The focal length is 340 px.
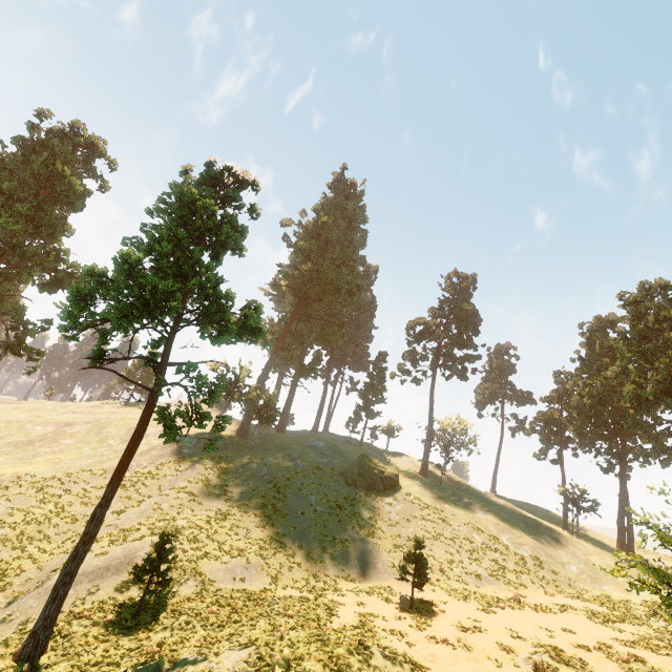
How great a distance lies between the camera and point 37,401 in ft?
213

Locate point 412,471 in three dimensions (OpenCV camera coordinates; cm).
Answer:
(1050, 1875, 4634)

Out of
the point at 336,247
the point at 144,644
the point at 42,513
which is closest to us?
the point at 144,644

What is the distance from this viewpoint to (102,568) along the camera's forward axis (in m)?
17.7

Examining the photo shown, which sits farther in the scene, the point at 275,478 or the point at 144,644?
the point at 275,478

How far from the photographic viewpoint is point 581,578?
29.3 m

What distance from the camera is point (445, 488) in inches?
1655

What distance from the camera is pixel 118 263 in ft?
41.1

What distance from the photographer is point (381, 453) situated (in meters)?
54.1

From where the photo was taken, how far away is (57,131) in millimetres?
32312

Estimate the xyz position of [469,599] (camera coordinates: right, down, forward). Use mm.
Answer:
(8710, 17112, 21859)

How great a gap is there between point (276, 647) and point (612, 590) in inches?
1258

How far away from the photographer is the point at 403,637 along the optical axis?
15.1m

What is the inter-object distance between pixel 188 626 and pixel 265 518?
39.8 feet

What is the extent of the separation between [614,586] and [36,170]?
6014cm

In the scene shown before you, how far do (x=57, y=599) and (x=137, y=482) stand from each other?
17678 mm

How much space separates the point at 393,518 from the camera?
101 feet

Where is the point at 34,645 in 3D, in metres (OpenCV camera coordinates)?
(-11.15, 11.42, 12.41)

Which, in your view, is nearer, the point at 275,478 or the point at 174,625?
the point at 174,625

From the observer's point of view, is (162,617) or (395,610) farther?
(395,610)

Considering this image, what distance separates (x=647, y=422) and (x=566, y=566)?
24522 millimetres

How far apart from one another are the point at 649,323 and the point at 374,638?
129 feet

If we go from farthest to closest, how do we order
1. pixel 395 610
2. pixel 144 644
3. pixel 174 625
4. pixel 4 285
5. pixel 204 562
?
pixel 4 285 > pixel 204 562 > pixel 395 610 > pixel 174 625 > pixel 144 644
